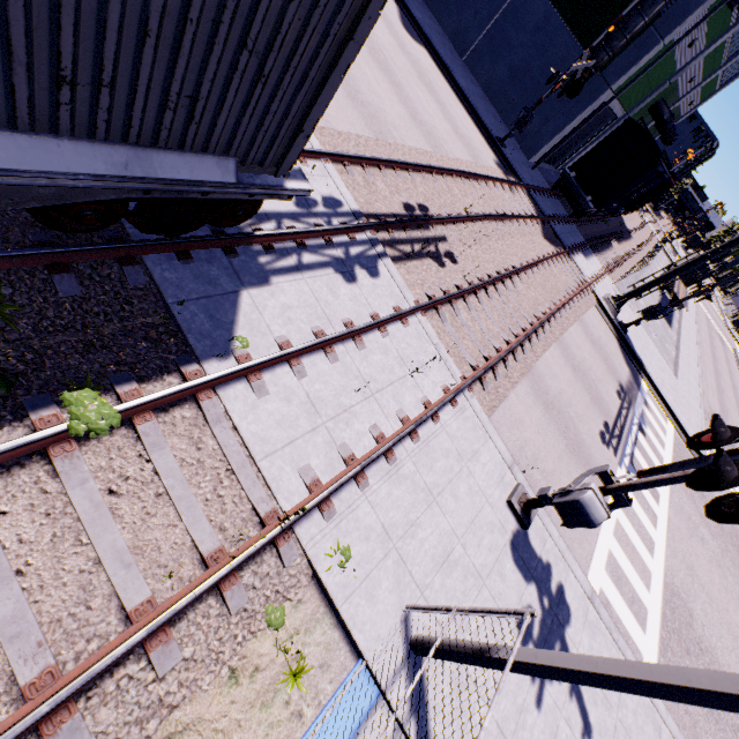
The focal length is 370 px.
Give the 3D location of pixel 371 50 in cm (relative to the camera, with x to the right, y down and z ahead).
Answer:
(7, -1305, 1510)

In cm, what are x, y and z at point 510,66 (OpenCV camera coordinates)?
(864, -1851, 2256)

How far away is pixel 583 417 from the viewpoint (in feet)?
41.4

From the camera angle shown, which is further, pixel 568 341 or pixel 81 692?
pixel 568 341

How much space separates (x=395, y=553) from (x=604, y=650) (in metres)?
5.77

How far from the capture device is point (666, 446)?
16.9m

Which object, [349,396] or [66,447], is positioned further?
[349,396]

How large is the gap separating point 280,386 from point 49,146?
11.6 ft

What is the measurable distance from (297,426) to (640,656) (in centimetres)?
1015

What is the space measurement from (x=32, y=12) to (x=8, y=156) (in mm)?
1126

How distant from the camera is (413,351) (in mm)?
7969

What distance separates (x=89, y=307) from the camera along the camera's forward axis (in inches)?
179

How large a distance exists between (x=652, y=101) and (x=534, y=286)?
79.8 feet

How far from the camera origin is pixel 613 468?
487 inches

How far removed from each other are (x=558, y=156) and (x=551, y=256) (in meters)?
15.3

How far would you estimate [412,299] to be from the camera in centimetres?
874

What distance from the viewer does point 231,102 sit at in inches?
153

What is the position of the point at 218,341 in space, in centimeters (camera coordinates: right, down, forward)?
(-216, -41, 530)

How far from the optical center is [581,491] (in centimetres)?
659

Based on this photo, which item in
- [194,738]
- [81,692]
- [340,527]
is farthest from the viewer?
[340,527]

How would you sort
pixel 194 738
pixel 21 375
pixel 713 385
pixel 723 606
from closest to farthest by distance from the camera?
pixel 194 738, pixel 21 375, pixel 723 606, pixel 713 385

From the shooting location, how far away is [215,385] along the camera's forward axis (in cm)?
494

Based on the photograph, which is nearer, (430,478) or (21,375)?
(21,375)
